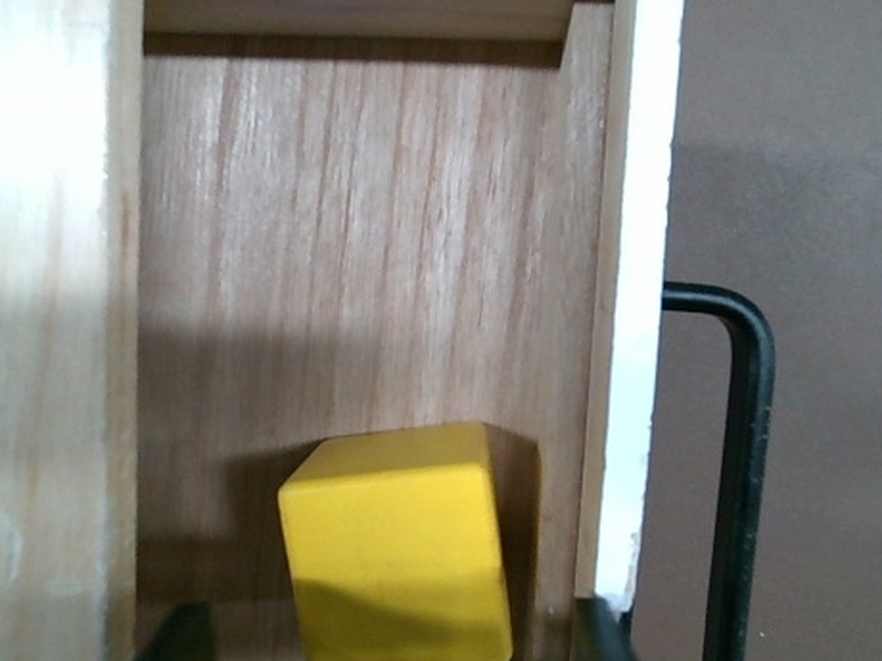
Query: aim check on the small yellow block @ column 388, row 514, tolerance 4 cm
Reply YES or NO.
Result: YES
